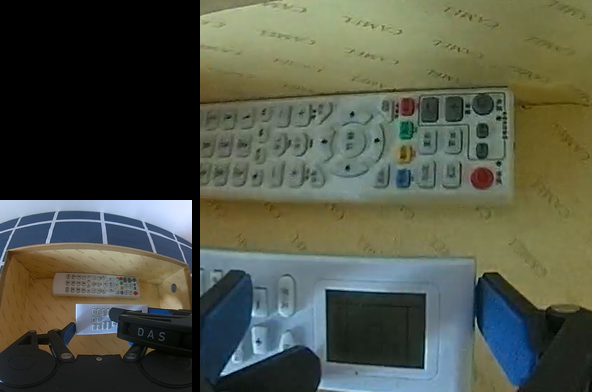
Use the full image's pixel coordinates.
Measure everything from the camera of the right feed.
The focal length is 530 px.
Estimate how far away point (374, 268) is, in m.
0.134
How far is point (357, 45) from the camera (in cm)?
18.2
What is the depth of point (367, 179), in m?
0.208
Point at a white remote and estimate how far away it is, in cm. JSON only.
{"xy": [332, 149], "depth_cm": 21.6}
